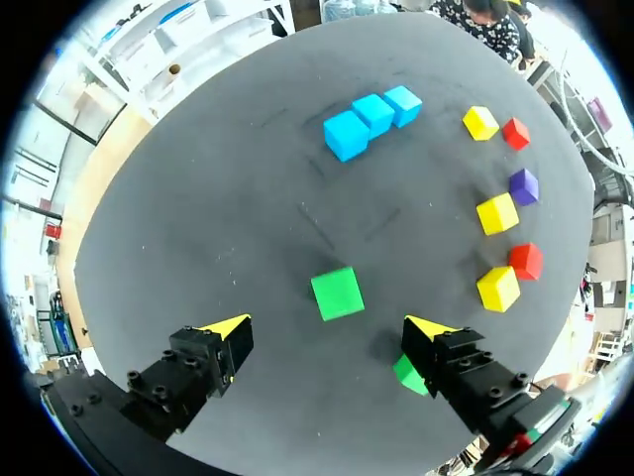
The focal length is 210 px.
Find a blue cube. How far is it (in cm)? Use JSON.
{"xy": [403, 101], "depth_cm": 16.0}
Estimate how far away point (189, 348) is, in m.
0.06
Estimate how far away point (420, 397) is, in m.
0.15
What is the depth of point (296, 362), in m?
0.16
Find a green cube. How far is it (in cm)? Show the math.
Position in the image: (338, 293)
Edges: (317, 300), (358, 287)
Size in the image = √((358 − 317)² + (300 − 287)²) = 43 px
Real size ≈ 2.9 cm
Distance = focal length × real size ÷ size in the image = 210 × 2.9 ÷ 43 = 14.2 cm
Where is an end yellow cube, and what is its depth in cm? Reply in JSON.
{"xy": [478, 119], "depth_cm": 15.9}
